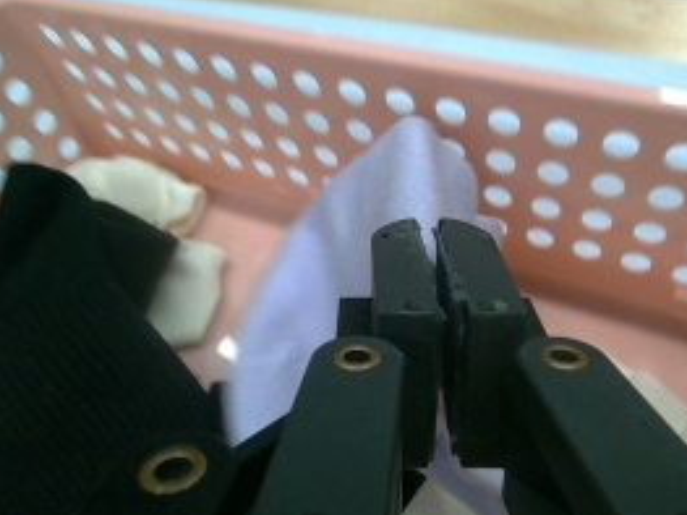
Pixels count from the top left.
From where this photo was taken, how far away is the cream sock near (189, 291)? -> 20.6 cm
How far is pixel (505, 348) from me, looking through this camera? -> 7.7 cm
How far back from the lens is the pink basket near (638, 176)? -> 14.0 cm
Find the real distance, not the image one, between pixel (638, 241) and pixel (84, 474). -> 16.9 cm
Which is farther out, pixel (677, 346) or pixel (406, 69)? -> pixel (677, 346)
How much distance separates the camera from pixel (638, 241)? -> 15.9 cm
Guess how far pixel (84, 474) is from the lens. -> 16.2 cm
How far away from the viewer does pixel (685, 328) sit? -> 17.5 cm
